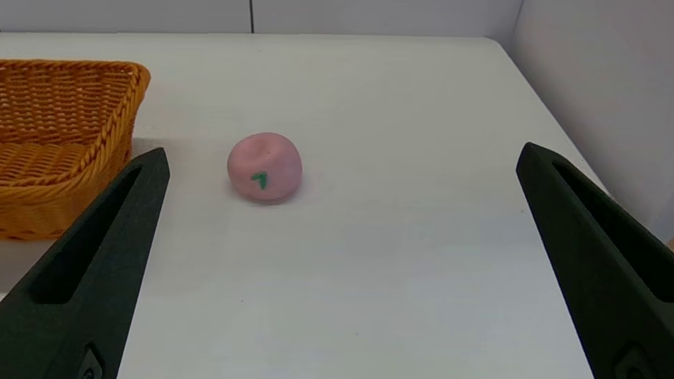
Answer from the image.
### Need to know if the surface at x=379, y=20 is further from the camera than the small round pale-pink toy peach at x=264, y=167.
yes

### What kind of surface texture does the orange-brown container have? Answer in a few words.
Woven, wicker-like

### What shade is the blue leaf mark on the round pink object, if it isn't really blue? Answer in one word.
Green

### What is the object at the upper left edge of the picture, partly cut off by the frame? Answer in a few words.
An orange-brown basket

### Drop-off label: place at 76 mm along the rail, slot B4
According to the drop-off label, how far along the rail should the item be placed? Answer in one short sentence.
It should be placed at 76 mm along the rail.

